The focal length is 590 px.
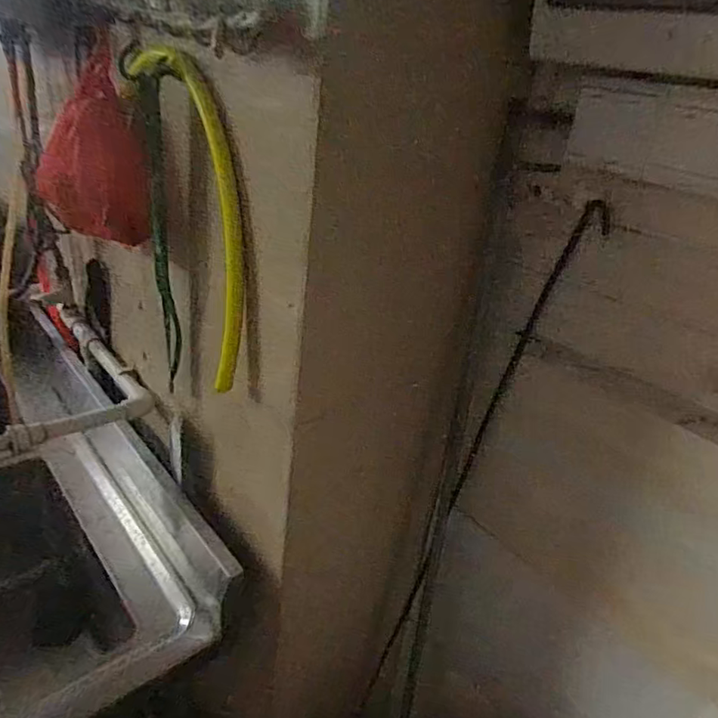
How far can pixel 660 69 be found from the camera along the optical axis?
540 millimetres

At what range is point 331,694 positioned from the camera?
1013 mm

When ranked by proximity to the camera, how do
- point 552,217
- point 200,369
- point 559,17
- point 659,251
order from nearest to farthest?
point 559,17 < point 659,251 < point 552,217 < point 200,369

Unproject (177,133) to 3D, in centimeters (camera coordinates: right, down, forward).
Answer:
(-21.3, -26.6, 69.0)

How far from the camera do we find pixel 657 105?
0.560 metres

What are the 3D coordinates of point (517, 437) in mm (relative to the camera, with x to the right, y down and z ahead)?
(215, 106, 797)

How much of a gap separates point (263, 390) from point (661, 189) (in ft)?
1.593

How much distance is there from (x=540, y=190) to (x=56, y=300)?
0.917 meters

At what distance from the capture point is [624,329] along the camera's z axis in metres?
0.671

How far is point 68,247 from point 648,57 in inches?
38.21

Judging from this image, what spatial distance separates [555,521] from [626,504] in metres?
0.106

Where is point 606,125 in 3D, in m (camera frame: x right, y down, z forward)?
(0.255, -0.241, 0.605)

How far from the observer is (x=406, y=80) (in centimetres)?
65.2

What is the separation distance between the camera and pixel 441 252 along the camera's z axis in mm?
748

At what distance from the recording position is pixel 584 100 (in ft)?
1.993

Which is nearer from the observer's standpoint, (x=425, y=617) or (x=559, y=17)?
(x=559, y=17)

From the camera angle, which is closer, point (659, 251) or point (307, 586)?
point (659, 251)

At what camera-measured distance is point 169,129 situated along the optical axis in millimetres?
683

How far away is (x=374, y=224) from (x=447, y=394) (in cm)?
25.6

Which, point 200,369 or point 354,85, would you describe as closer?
point 354,85

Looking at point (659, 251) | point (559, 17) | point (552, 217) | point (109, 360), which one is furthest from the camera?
point (109, 360)

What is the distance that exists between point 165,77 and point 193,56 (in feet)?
0.285

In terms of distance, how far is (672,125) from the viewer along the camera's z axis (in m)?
0.559
